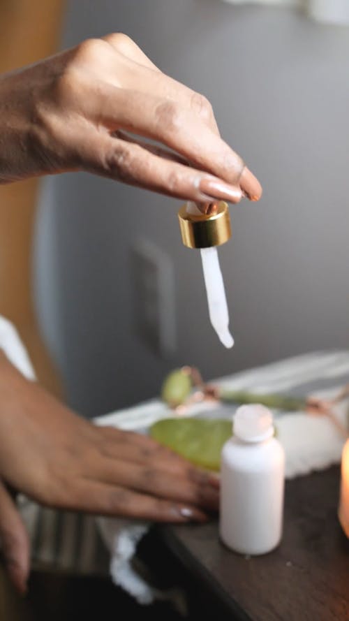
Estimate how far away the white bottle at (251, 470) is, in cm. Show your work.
Edge pixels: (254, 404), (252, 555)
Actual span ≈ 11.3 cm
Span in the image = sqrt((254 - 252)^2 + (555 - 404)^2) = 151 px
Focal length ≈ 740 px
Depth = focal length * actual span / span in the image = 740 * 11.3 / 151 = 55.4 cm
